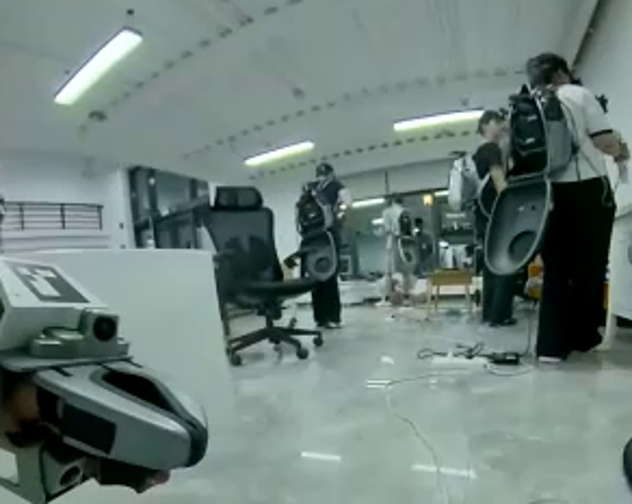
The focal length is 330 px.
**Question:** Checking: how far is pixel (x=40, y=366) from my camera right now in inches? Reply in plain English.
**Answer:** 5.9 inches.

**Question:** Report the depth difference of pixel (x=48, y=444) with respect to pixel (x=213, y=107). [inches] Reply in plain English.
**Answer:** Around -167.6 inches, I think.

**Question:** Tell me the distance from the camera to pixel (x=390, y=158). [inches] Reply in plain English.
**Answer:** About 219.7 inches.

